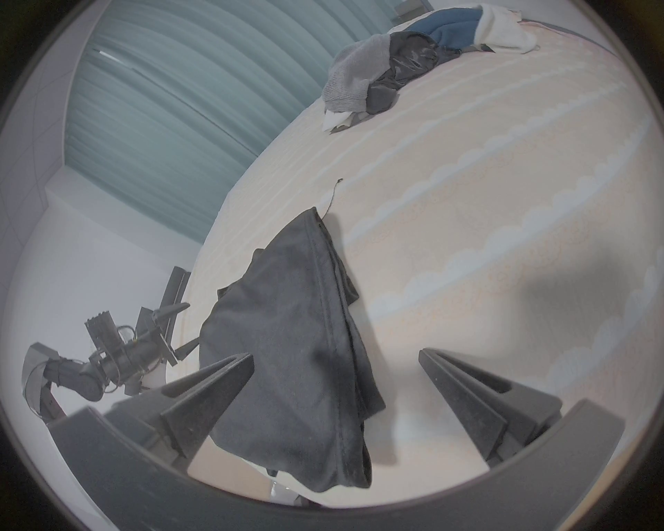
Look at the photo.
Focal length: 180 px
- Along the viewing direction, how far away is the spot at pixel (475, 187)?
- about 100 mm
- In terms of depth, which comes first from the camera: the spot at pixel (325, 386) or the spot at pixel (282, 310)?
- the spot at pixel (325, 386)
- The spot at pixel (233, 210) or the spot at pixel (478, 179), farther from camera?
- the spot at pixel (233, 210)
- From this vantage point, how far off is the spot at pixel (381, 212)?
- about 151 mm
- Checking: how far is the spot at pixel (415, 278) from my camera right now?
- about 109 mm
